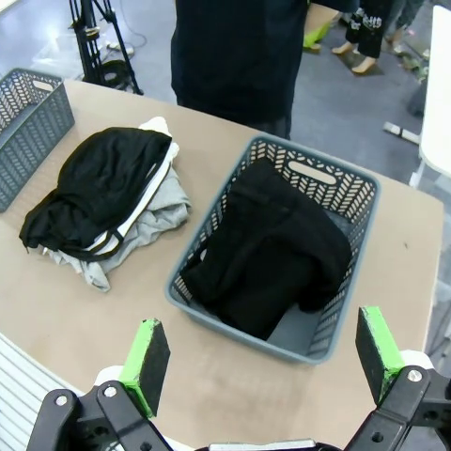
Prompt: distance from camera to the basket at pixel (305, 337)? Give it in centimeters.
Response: 51.6cm

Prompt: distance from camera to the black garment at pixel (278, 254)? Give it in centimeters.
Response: 43.2cm

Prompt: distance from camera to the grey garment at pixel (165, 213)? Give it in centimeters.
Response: 55.6cm

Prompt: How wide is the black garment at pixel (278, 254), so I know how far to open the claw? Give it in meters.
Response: 0.202m

